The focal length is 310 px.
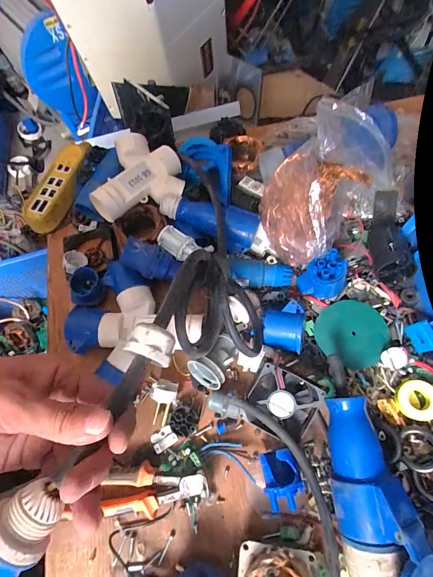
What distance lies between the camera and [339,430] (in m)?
0.349

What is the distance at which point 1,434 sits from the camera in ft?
0.521

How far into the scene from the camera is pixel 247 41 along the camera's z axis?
121.3 centimetres

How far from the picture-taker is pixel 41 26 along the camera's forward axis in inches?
41.45

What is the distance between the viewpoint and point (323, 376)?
41.9cm

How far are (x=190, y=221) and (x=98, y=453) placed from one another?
35.1 cm

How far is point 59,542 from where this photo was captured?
37.9 cm

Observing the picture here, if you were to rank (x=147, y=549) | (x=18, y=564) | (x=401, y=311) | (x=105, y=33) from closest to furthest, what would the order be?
(x=18, y=564) < (x=147, y=549) < (x=401, y=311) < (x=105, y=33)

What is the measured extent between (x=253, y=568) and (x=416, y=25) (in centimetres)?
144.8

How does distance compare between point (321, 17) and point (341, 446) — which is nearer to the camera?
point (341, 446)

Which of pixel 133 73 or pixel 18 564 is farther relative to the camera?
pixel 133 73

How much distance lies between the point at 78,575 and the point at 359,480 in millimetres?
345

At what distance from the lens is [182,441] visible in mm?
409

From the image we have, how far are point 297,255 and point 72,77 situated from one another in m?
1.284

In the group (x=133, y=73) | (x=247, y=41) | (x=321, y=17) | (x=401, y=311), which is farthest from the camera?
(x=321, y=17)

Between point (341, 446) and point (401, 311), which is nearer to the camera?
point (341, 446)

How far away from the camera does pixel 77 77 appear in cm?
119.3

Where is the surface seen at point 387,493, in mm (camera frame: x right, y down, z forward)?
(171, 205, 312)

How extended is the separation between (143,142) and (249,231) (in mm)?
215

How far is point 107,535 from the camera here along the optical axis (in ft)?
1.239

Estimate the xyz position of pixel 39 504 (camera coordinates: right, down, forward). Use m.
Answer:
(-0.087, 0.107, 0.155)

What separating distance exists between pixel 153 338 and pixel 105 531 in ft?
1.078

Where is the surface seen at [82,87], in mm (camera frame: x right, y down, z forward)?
(-531, -796, 1234)
